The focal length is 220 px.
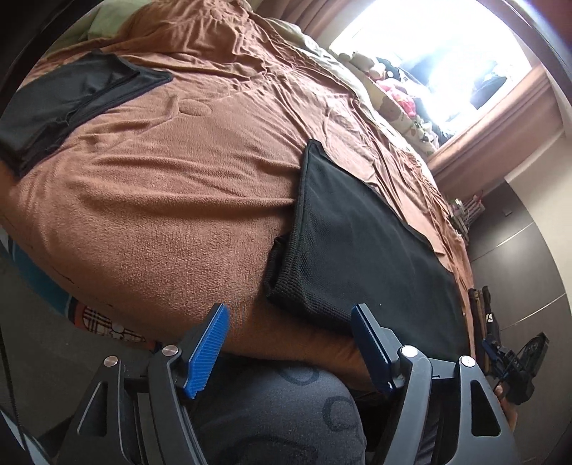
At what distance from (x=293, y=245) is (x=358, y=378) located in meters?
0.18

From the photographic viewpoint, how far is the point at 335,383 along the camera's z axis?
0.527 feet

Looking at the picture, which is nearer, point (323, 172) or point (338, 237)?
point (338, 237)

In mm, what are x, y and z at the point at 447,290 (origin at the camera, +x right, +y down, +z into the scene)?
(413, 111, 444)

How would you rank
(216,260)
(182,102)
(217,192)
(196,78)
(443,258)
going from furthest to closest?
(443,258) → (196,78) → (182,102) → (217,192) → (216,260)

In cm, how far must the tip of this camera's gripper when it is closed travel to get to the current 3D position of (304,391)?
7.5

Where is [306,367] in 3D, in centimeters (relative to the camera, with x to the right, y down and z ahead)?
(1.7, 10.6, 17.4)

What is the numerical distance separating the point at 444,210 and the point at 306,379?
3.877ft

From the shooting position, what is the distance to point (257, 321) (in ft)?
0.56

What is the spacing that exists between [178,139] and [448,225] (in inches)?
40.67

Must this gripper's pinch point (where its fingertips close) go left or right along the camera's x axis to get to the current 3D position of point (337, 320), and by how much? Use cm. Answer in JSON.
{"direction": "right", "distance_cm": 4.8}

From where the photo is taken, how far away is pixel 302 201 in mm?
252

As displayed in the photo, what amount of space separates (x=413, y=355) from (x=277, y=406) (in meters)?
0.10

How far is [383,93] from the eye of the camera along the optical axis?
1.28 metres

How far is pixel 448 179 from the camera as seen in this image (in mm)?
1516

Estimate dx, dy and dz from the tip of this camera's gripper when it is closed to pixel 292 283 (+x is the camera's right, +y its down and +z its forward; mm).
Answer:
(5, -5, 48)

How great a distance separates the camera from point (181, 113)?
243 mm

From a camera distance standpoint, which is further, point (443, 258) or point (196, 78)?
point (443, 258)

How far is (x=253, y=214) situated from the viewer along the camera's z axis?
0.712ft

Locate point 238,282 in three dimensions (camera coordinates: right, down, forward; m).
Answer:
(-0.039, 0.028, 0.175)

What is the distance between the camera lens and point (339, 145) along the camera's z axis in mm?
520

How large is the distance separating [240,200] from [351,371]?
0.704 ft

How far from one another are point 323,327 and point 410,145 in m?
1.94

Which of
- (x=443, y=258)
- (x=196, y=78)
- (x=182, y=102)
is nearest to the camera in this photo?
(x=182, y=102)

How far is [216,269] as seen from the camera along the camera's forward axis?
0.17 metres

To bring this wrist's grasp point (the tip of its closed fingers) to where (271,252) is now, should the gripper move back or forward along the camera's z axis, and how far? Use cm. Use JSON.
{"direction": "forward", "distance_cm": 7.9}
